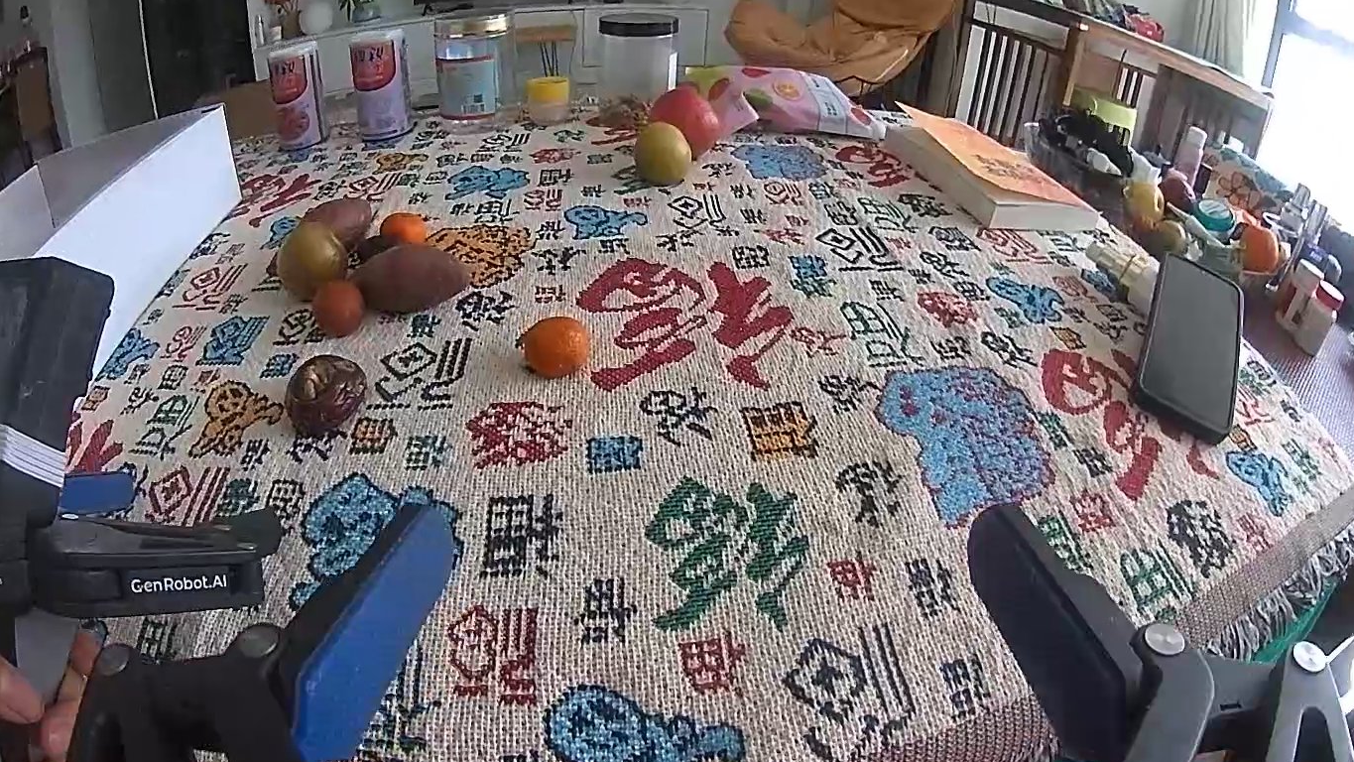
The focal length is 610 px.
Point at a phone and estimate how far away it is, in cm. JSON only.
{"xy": [1184, 381], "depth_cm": 29.3}
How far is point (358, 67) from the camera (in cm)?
52.9
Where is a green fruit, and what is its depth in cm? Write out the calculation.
Location: (661, 148)
Edge pixels: (663, 122), (663, 185)
Span in pixels = 185 - 122 = 63 px
Actual span ≈ 5.2 cm
Distance from the camera = focal length * actual span / span in pixels = 610 * 5.2 / 63 = 50.3 cm
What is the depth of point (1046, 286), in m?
0.402
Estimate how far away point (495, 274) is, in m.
0.367
